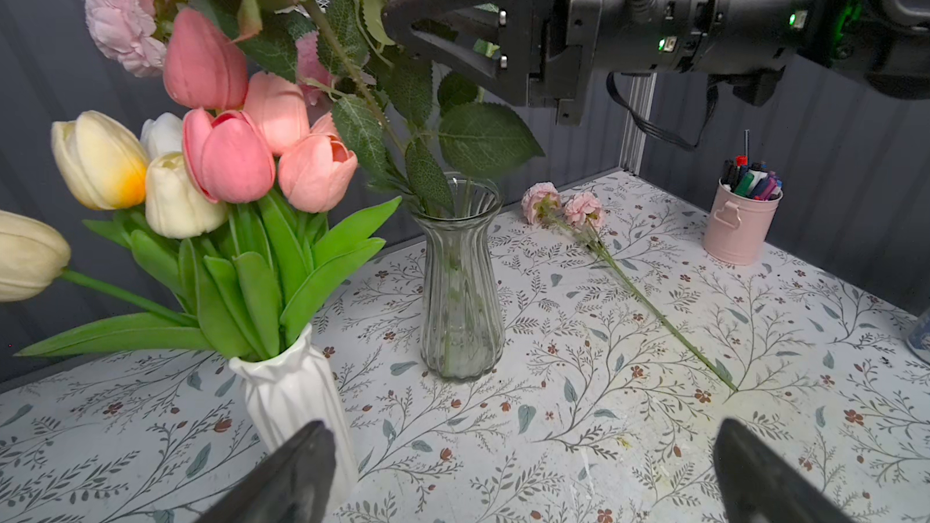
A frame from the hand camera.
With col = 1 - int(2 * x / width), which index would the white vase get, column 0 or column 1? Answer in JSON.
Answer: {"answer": "column 1"}
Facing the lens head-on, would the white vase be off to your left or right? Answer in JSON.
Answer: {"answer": "right"}
